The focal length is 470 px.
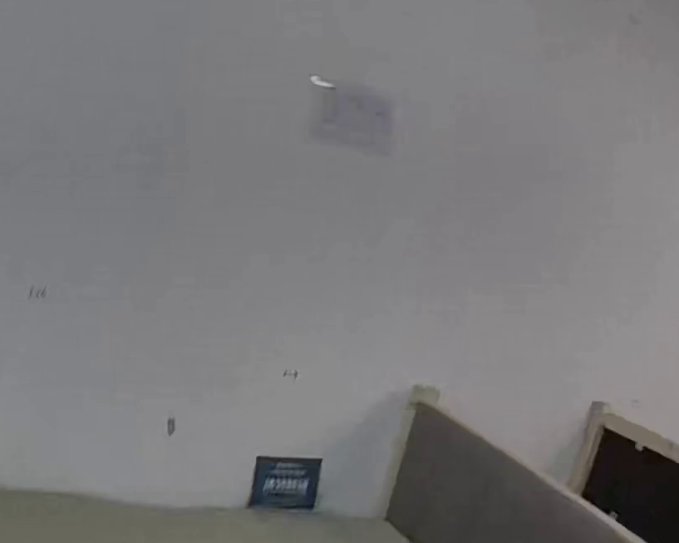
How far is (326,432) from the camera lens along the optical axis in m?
1.15

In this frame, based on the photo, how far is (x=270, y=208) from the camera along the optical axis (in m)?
1.08

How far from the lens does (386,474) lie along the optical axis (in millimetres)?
1201

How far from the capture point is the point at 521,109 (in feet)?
4.46

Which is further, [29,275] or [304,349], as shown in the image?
[304,349]

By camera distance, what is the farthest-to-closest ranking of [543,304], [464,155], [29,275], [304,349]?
[543,304] > [464,155] > [304,349] > [29,275]

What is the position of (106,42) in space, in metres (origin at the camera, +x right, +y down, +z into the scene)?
(-0.485, -0.552, 0.929)

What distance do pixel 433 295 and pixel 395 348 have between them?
0.17m

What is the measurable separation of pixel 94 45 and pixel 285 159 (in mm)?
518

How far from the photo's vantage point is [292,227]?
3.613 ft

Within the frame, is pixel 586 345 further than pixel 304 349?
Yes

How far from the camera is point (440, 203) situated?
1.25 meters

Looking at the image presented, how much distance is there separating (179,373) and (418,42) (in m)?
1.06

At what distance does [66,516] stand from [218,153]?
2.889 feet

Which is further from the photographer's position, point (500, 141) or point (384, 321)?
point (500, 141)

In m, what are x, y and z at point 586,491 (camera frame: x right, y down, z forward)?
(0.972, 0.732, 1.520)

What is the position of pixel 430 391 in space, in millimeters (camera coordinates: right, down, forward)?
(240, 290, 1177)

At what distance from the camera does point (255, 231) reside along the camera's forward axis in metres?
1.07

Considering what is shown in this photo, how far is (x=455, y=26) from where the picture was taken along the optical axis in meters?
1.27

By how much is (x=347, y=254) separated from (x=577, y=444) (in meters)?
1.12

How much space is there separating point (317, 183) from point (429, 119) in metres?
0.37

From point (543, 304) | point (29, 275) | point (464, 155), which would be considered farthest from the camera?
point (543, 304)

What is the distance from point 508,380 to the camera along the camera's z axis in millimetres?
1368
